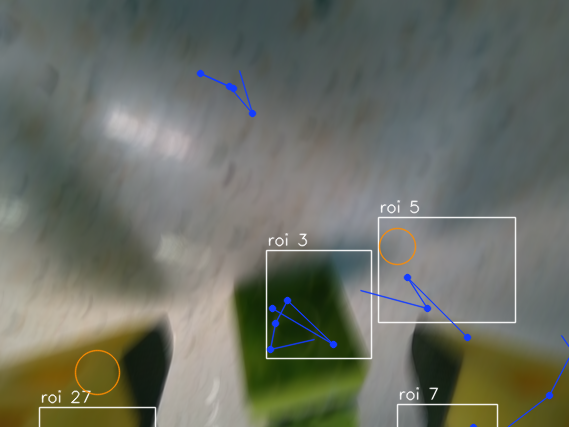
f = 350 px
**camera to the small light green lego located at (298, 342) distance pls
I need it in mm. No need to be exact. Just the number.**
102

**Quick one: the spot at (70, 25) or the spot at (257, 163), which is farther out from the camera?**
spot at (257, 163)

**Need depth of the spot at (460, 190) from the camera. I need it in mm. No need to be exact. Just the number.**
94

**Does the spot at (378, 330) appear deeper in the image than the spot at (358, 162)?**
Yes.

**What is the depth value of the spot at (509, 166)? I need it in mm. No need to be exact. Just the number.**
91

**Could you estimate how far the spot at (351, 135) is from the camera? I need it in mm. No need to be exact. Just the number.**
72

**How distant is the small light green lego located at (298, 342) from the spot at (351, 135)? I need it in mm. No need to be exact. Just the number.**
63

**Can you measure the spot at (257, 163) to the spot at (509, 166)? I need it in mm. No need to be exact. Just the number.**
68

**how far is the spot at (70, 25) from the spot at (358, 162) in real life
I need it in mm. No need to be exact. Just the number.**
57

